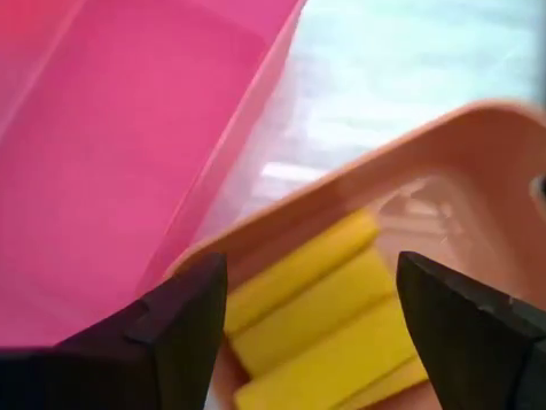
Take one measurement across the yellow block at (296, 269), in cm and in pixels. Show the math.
Real size ≈ 1.5 cm
Endpoints: (287, 255), (306, 285)
Apparent size = √((306 - 287)² + (285 - 255)²) = 36 px
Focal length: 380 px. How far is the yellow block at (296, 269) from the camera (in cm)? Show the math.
Distance from the camera = focal length × real size / apparent size = 380 × 1.5 / 36 = 15.8 cm
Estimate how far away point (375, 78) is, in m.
0.19
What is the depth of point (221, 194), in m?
0.18
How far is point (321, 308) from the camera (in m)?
0.16
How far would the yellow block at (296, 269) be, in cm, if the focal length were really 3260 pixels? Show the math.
Distance from the camera = focal length × real size / apparent size = 3260 × 1.5 / 36 = 135.8 cm
